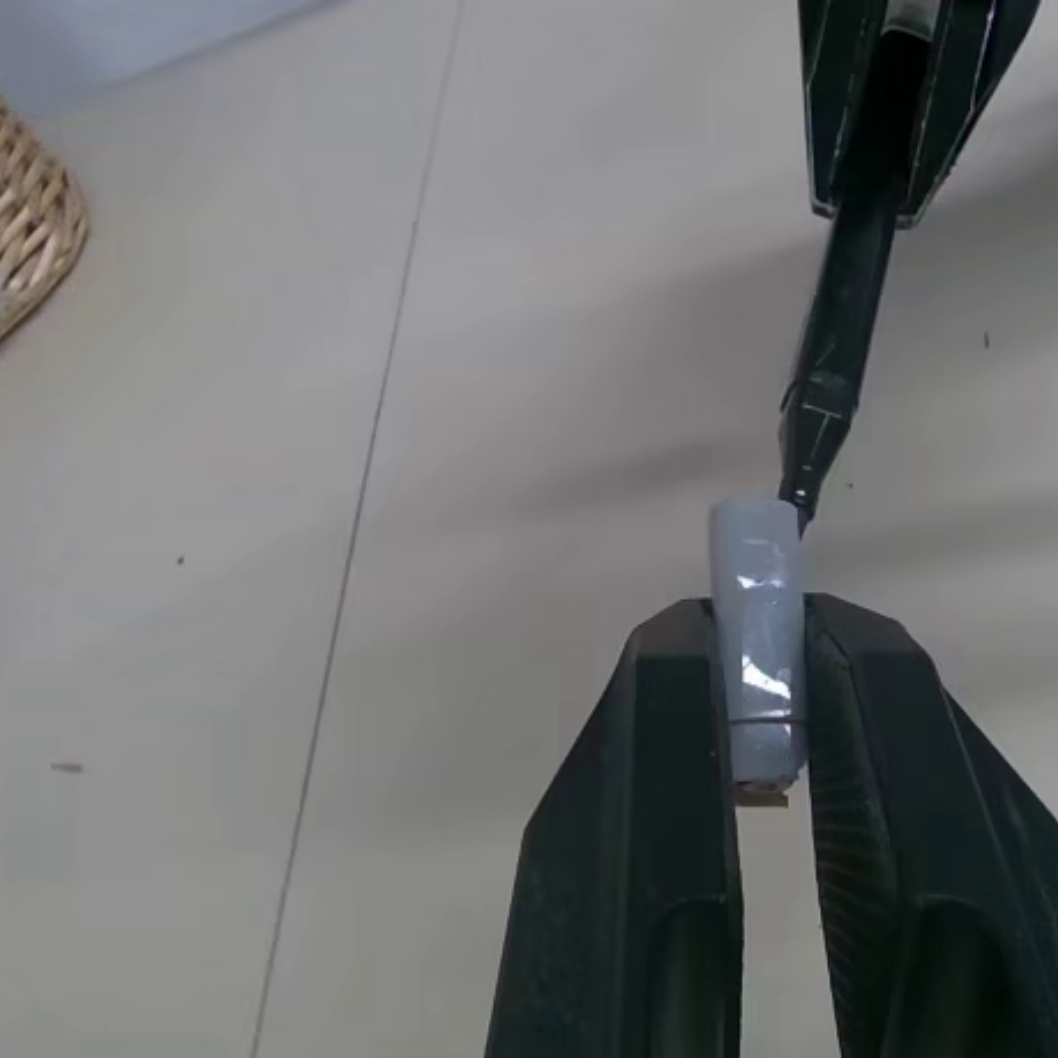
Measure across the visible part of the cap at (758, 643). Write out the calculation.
Physical size ~ 3.2 cm
Edge pixels: (752, 498), (766, 797)
Size in the image = sqrt((766 - 752)**2 + (797 - 498)**2) = 299 px
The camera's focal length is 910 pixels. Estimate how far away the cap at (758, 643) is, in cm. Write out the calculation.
Distance = focal length * physical size / size in the image = 910 * 3.2 / 299 = 9.7 cm
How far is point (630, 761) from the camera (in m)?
0.070
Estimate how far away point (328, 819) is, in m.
0.246
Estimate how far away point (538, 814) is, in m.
0.070
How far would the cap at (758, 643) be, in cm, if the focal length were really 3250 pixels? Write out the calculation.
Distance = focal length * physical size / size in the image = 3250 * 3.2 / 299 = 34.8 cm
